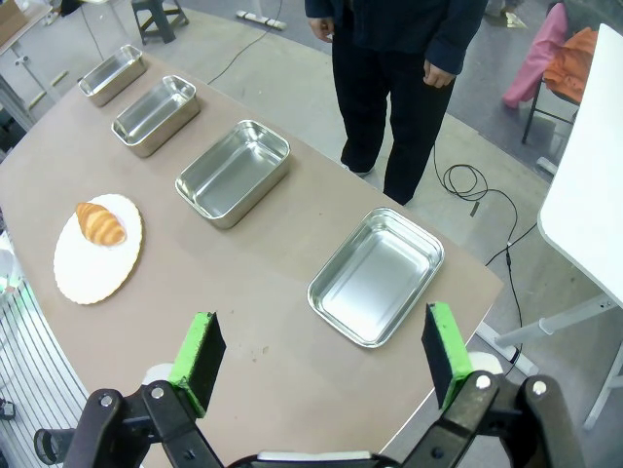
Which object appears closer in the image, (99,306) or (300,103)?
(99,306)

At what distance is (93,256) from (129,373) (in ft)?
0.78

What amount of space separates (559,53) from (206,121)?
5.369ft

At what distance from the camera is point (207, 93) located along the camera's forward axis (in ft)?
2.37

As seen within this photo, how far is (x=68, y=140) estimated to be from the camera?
0.73 meters

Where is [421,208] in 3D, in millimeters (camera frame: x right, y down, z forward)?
(499, -151, 1558)

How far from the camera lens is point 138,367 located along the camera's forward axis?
49.6 cm

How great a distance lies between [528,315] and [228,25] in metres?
2.71

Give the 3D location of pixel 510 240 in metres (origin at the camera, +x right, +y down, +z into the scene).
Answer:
(0.911, -0.004, 1.443)

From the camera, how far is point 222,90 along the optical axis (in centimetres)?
198.0

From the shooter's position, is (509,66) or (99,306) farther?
(509,66)

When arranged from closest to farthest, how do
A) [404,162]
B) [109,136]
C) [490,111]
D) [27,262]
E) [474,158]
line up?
[27,262] < [109,136] < [404,162] < [474,158] < [490,111]

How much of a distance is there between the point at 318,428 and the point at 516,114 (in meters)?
2.02

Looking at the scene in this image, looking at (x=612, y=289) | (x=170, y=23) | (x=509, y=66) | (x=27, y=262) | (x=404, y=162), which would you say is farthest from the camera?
(x=170, y=23)

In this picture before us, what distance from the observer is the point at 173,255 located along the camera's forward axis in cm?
56.8

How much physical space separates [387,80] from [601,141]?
2.044 ft

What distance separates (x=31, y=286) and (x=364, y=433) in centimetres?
70.5

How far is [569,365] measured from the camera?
1172 millimetres

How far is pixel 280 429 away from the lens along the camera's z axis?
443mm

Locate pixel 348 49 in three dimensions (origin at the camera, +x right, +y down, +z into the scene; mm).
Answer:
(103, -547, 902)

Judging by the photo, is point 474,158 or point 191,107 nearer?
point 191,107

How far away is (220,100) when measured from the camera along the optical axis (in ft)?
2.32

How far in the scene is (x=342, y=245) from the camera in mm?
492
